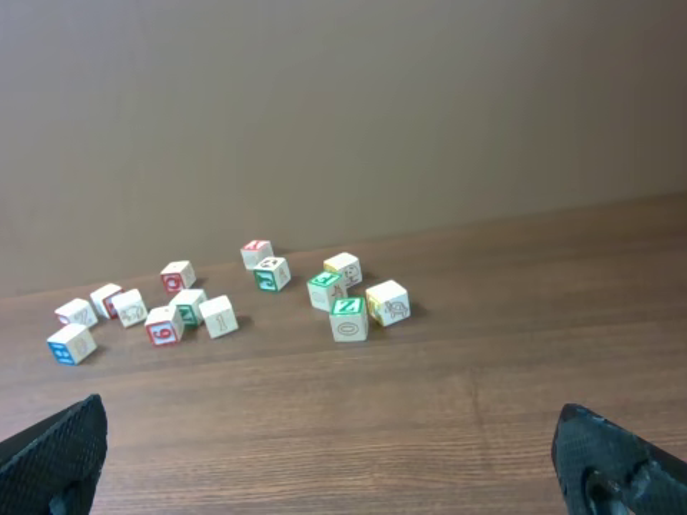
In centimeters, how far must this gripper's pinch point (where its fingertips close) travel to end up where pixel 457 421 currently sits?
26.1

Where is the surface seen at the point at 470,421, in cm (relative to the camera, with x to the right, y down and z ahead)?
(8.8, 11.5, 32.7)

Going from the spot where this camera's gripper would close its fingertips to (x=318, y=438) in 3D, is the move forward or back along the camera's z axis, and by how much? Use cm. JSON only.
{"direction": "forward", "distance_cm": 24.1}

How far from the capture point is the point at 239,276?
60.1 centimetres

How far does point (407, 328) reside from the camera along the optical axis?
437 millimetres

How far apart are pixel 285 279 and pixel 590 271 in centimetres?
32.7

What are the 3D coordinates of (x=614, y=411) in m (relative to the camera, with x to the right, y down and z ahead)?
(0.181, 0.103, 0.312)

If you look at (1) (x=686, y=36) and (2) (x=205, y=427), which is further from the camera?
(1) (x=686, y=36)

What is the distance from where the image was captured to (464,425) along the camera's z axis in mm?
324

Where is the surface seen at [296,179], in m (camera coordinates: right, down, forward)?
(-0.061, -0.101, 0.600)

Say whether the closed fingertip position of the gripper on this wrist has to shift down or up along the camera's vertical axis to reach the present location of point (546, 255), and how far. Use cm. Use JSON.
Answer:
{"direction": "up", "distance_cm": 3.7}

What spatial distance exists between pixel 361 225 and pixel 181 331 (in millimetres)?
269

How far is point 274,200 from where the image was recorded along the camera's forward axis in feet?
2.01

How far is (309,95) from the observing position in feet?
1.81

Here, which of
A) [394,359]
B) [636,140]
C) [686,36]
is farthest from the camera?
[636,140]

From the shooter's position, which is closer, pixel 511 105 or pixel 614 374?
pixel 614 374

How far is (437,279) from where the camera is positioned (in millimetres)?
506

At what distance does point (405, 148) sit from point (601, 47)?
241mm

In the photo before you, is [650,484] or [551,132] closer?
[650,484]

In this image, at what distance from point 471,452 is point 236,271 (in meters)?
0.40

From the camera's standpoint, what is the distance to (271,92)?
0.55 m

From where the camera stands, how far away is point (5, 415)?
422 millimetres

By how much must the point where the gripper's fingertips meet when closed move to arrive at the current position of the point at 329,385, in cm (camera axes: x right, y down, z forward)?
(-0.9, 7.2, 29.1)

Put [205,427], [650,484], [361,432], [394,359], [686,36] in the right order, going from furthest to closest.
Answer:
[686,36], [394,359], [205,427], [361,432], [650,484]

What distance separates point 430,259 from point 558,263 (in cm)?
13.7

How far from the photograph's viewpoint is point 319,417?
354 mm

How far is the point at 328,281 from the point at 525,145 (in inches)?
11.94
